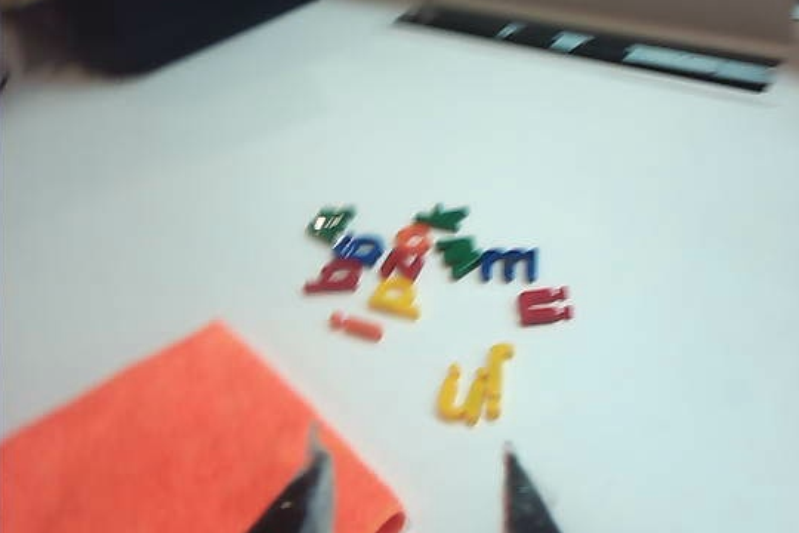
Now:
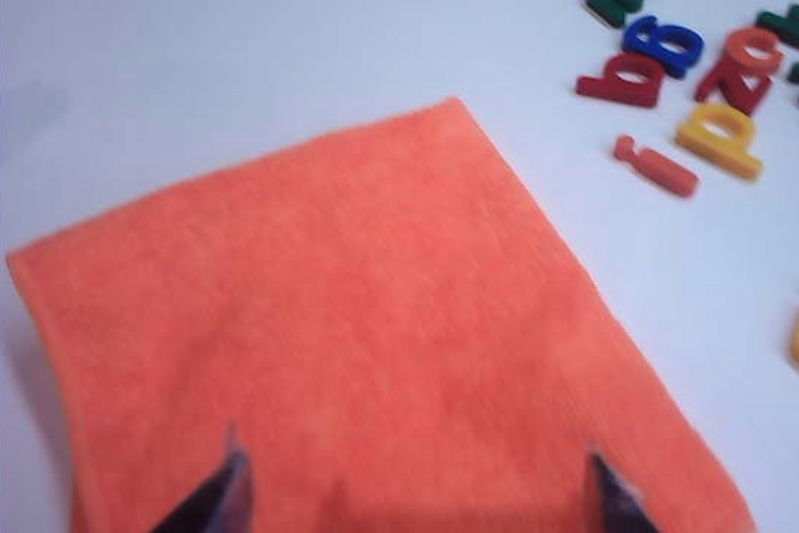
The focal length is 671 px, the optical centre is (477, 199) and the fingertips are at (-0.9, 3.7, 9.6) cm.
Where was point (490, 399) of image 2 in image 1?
[247, 496]
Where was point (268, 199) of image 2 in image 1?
[89, 420]
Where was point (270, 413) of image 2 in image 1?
out of view
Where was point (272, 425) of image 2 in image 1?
out of view
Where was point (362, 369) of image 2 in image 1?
[164, 503]
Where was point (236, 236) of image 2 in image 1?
[68, 448]
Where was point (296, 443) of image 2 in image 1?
out of view
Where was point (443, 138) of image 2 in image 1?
[207, 349]
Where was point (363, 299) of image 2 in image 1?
[161, 463]
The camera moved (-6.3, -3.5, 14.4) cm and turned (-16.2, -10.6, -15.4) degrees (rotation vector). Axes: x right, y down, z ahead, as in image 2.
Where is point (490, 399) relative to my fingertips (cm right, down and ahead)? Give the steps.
Same point in image 1: (247, 496)
Lens distortion: small
With the camera's turn undone = (247, 496) rotated by (16.2, 10.6, 15.4) degrees = (351, 236)
Disparity in y = 236 - 399 = -163 px
Pixels from centre = 236 - 199 = 37 px
Depth = (focal length * move down - pixels from centre * move ahead) / disparity = (671 * (-3.5) - 37 * 14.4) / (-163) = (-2348.5 - 532.8) / (-163) = -2881.3 / (-163) = 17.7 cm
Right of the camera = (x - centre x) * depth / focal length = (490 - 477) * 17.7 / 671 = 0.3 cm
Down from the camera = (y - centre y) * depth / focal length = (399 - 199) * 17.7 / 671 = 5.3 cm
Offset = (right, down, depth) - fingertips = (0.3, 5.3, 17.7) - (-0.9, 3.7, 9.6) = (1.2, 1.6, 8.1) cm
Between the fingers? no
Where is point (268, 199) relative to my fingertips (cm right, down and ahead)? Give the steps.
Same point in image 1: (89, 420)
Lens distortion: small
With the camera's turn undone = (89, 420) rotated by (16.2, 10.6, 15.4) degrees = (233, 133)
Disparity in y = 133 - 199 = -66 px
Pixels from centre = 133 - 199 = -66 px
Depth = (focal length * move down - pixels from centre * move ahead) / disparity = (671 * (-3.5) - (-66) * 14.4) / (-66) = (-2348.5 - (-950.4)) / (-66) = -1398.1 / (-66) = 21.2 cm
Right of the camera = (x - centre x) * depth / focal length = (268 - 477) * 21.2 / 671 = -6.6 cm
Down from the camera = (y - centre y) * depth / focal length = (199 - 199) * 21.2 / 671 = 0.0 cm
Offset = (right, down, depth) - fingertips = (-6.6, 0.0, 21.2) - (-0.9, 3.7, 9.6) = (-5.7, -3.7, 11.6) cm
Between the fingers? no
